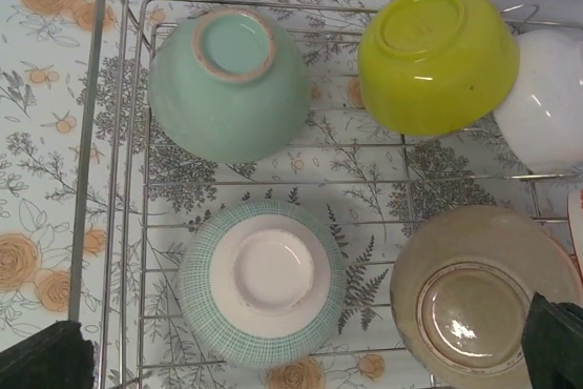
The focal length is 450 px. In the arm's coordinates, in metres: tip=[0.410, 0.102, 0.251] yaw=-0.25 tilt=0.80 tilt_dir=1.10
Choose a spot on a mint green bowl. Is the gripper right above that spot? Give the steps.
Mint green bowl: at (253, 350)
Where the gripper would land: (244, 340)
Error right in the image ≈ 0.006 m
Error up in the image ≈ -0.006 m
Image right, in the arm's axes = (cos(yaw), sin(yaw)) = (cos(-0.25), sin(-0.25)) = (0.969, -0.247)
Image up, in the arm's axes = (-sin(yaw), cos(yaw)) = (0.247, 0.969)
Move = error right × image right + error up × image up = 0.006 × (0.969, -0.247) + (-0.006) × (0.247, 0.969) = (0.004, -0.007) m
Goal = tip + move = (0.410, 0.102) + (0.004, -0.007) = (0.414, 0.095) m
Distance to move = √(0.004² + (-0.007)²) = 0.008 m
Lined up (within 0.02 m)? 0.008 < 0.02, so yes
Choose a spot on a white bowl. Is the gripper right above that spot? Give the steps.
White bowl: at (556, 111)
Where the gripper would land: (244, 340)
Error right in the image ≈ 0.198 m
Error up in the image ≈ 0.145 m
Image right, in the arm's axes = (cos(yaw), sin(yaw)) = (cos(-0.25), sin(-0.25)) = (0.969, -0.247)
Image up, in the arm's axes = (-sin(yaw), cos(yaw)) = (0.247, 0.969)
Move = error right × image right + error up × image up = 0.198 × (0.969, -0.247) + 0.145 × (0.247, 0.969) = (0.228, 0.092) m
Goal = tip + move = (0.410, 0.102) + (0.228, 0.092) = (0.638, 0.194) m
Distance to move = √(0.228² + 0.092²) = 0.246 m
Lined up (within 0.02 m)? 0.246 ≥ 0.02, so no
